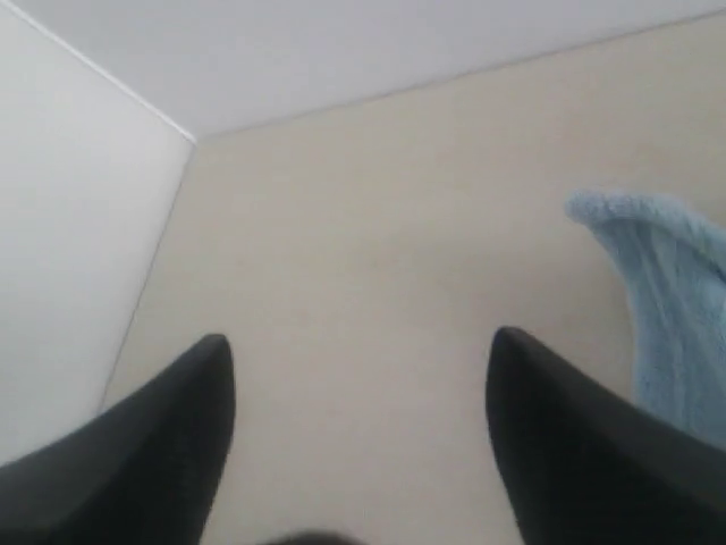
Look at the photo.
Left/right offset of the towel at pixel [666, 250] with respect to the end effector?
Around 0.149 metres to the right.
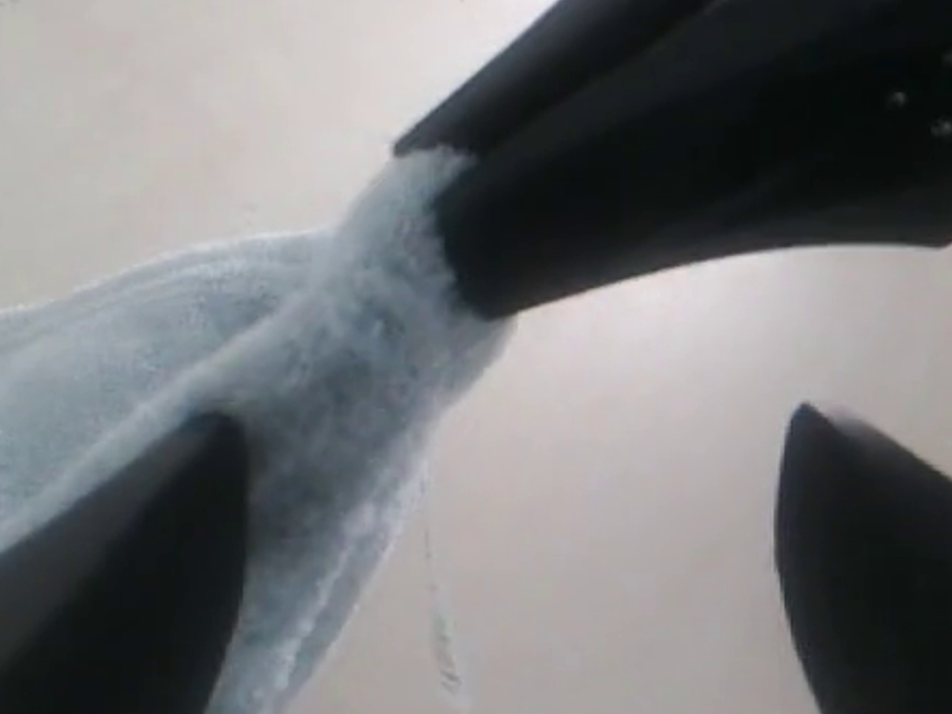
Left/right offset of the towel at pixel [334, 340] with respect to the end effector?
Around 0.022 metres to the left.
